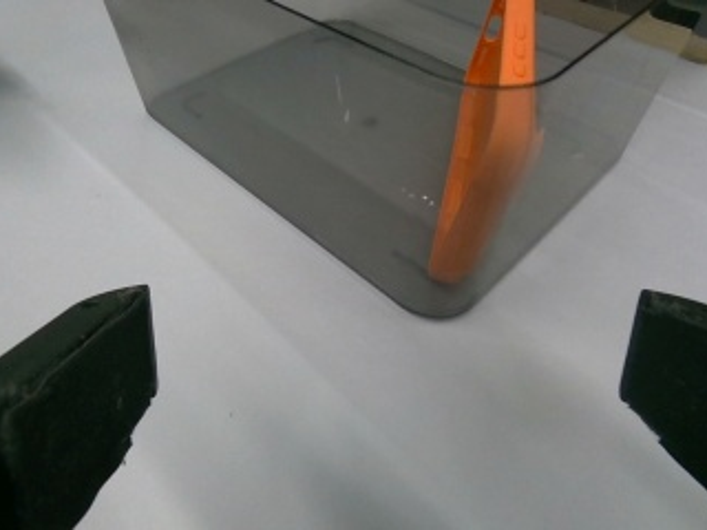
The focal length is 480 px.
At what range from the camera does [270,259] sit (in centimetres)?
20.5

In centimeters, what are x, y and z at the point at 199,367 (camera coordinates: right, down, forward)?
(-5.6, 3.7, 17.3)

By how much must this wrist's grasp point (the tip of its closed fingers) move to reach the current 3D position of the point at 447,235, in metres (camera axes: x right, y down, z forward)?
(0.023, -0.016, 0.037)

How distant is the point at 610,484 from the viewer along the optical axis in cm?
14.9

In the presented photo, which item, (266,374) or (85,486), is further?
(266,374)

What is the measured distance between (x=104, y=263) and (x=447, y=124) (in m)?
0.16

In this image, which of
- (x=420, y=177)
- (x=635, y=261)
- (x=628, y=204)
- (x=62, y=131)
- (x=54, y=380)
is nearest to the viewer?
(x=54, y=380)

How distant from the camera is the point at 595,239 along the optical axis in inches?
8.40

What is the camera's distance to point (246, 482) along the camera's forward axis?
0.15 metres

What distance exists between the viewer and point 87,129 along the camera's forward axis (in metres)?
0.27

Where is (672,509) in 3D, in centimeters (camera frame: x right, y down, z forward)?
(9.5, 7.3, 14.5)

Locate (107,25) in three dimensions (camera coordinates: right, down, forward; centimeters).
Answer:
(-18.4, -17.9, 35.0)

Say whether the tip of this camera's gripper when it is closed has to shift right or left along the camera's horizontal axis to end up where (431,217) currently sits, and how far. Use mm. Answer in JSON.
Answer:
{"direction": "right", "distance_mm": 18}

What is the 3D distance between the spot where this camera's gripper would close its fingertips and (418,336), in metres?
0.07

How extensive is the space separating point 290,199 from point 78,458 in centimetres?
15.3

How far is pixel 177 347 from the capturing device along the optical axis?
0.18 metres

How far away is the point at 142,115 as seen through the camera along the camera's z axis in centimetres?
27.5

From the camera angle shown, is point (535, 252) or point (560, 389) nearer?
point (560, 389)

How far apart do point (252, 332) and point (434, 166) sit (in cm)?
9.4

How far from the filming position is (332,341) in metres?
0.18

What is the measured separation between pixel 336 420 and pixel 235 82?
129 millimetres

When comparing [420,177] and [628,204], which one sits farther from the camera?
[628,204]

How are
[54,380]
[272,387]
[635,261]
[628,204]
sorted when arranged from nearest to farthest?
[54,380], [272,387], [635,261], [628,204]

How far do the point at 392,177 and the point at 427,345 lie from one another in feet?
0.22

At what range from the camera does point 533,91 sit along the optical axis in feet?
0.36

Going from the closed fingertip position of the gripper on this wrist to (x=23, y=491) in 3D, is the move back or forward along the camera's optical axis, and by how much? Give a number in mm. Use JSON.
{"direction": "back", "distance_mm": 59}

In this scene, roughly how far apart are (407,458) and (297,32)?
0.438 ft
